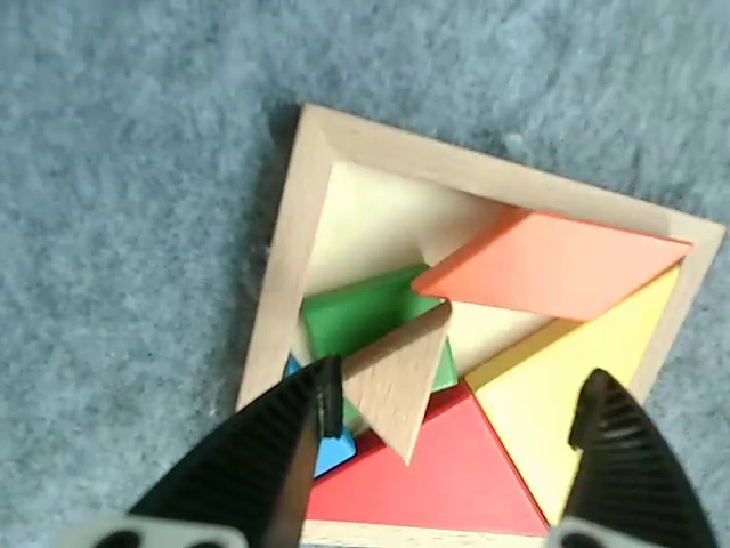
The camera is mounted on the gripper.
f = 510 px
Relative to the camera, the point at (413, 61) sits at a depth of 4.8 inches.
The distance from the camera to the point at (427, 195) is 5.2 inches.
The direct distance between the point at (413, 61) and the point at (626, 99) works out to 2.3 inches.
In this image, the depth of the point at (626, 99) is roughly 5.3 inches.
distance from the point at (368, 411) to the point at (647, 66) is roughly 4.5 inches
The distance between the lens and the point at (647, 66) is 5.2 inches.
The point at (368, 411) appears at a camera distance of 5.0 inches.
